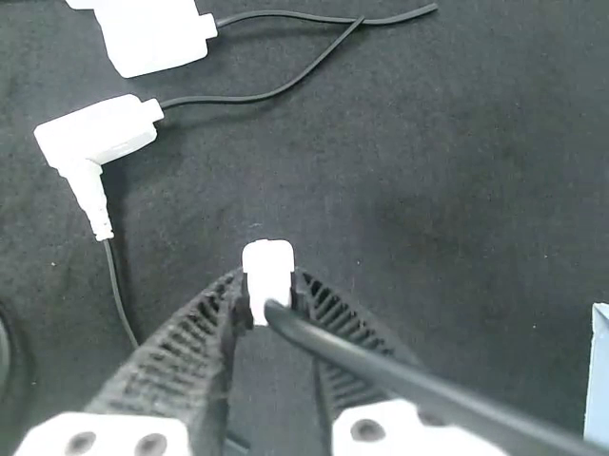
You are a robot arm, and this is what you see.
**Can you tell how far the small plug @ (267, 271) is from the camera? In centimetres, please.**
approximately 12.5 centimetres

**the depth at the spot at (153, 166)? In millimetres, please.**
approximately 224 millimetres

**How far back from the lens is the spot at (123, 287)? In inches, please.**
approximately 8.4 inches

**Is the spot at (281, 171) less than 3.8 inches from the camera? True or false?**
false

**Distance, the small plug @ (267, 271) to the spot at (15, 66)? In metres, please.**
approximately 0.197 metres

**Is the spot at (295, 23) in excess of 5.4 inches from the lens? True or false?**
true

